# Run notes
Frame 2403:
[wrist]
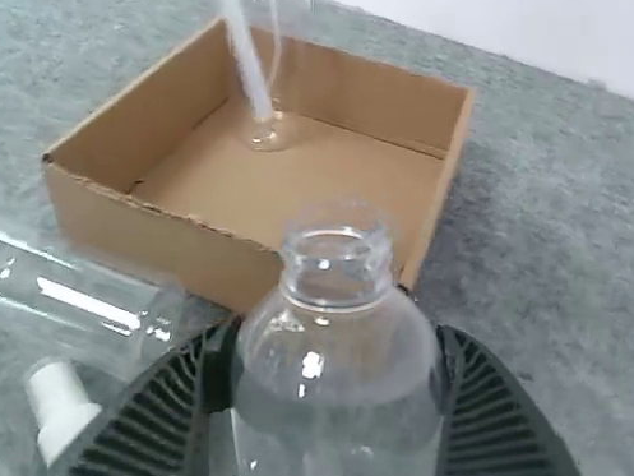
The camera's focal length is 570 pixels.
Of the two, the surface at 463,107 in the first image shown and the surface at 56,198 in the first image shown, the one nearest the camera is the surface at 56,198 in the first image shown.
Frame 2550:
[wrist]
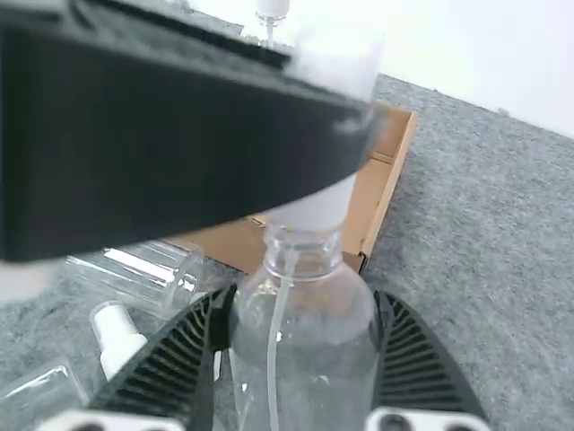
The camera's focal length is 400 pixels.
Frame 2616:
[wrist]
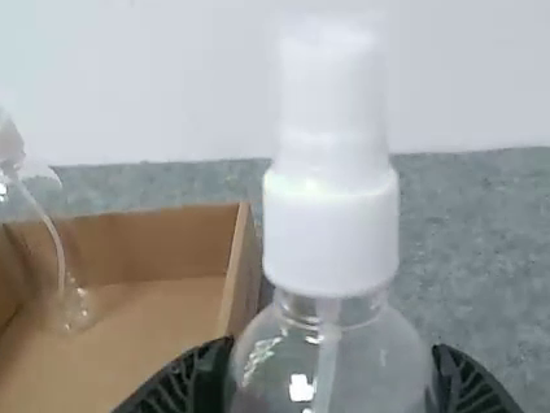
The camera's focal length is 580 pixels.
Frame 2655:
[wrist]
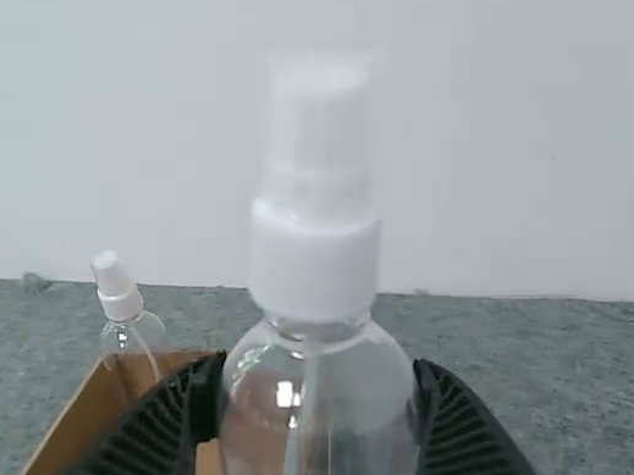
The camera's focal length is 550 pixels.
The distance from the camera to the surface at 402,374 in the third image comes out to 0.103 m.
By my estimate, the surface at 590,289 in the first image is 0.279 m from the camera.
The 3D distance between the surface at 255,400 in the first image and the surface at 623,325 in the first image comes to 0.217 m.
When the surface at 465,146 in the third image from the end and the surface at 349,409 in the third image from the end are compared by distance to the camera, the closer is the surface at 349,409 in the third image from the end.
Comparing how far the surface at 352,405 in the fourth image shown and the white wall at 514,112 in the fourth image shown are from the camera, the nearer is the surface at 352,405 in the fourth image shown.
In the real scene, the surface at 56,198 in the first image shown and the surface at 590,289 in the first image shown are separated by 0.248 m, point to point.
